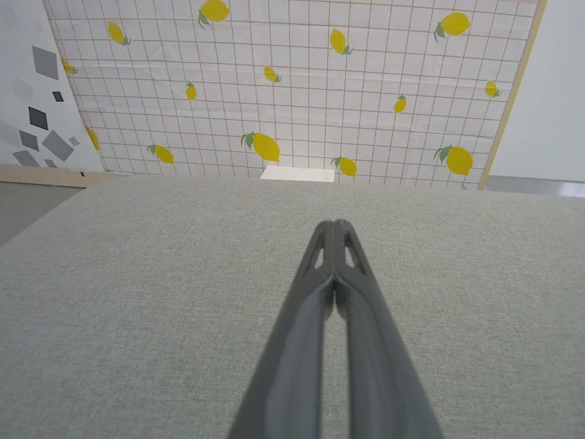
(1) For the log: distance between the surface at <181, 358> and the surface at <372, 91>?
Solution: About 0.790 m.
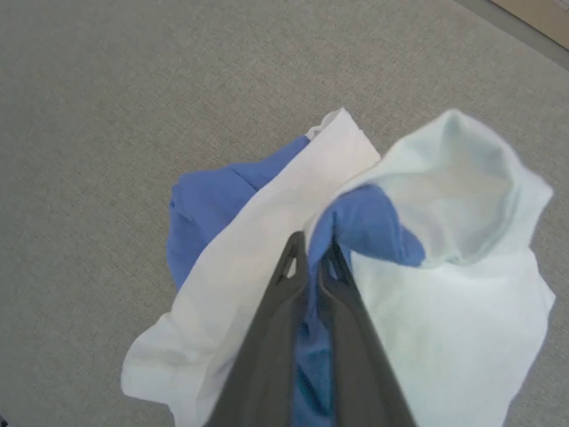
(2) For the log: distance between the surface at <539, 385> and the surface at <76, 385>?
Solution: About 0.292 m.
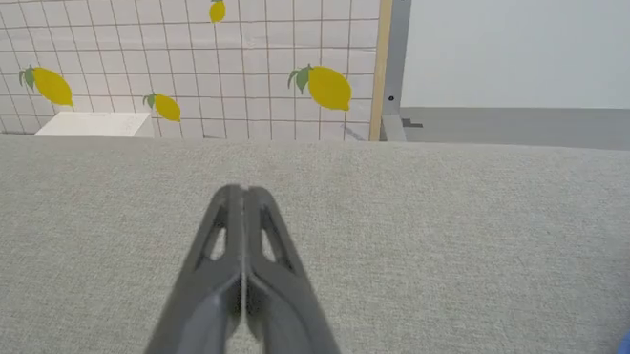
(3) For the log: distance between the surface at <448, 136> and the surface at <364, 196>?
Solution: About 0.865 m.
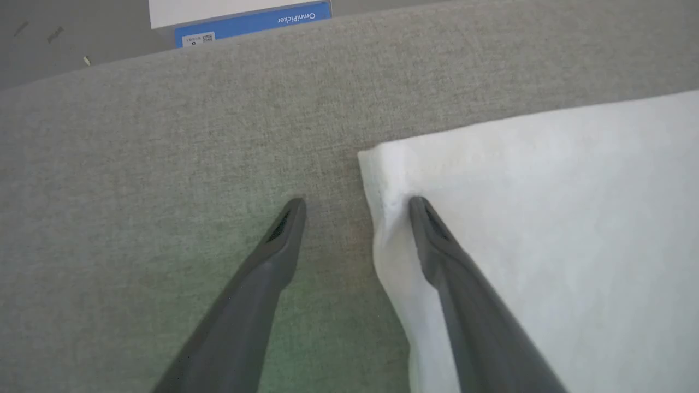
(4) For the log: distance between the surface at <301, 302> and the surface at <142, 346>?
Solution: About 0.073 m.
